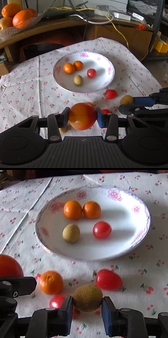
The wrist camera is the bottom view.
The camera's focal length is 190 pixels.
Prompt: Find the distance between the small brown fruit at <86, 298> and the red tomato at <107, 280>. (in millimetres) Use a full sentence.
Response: The distance separating the small brown fruit at <86, 298> and the red tomato at <107, 280> is roughly 95 millimetres.

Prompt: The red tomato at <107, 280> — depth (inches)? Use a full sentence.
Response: Looking through the camera, the red tomato at <107, 280> is about 9.0 inches away.

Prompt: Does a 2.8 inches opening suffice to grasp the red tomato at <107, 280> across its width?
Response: yes

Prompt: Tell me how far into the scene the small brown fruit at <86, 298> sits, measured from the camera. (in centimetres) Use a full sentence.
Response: The distance from the camera to the small brown fruit at <86, 298> is 13.8 centimetres.

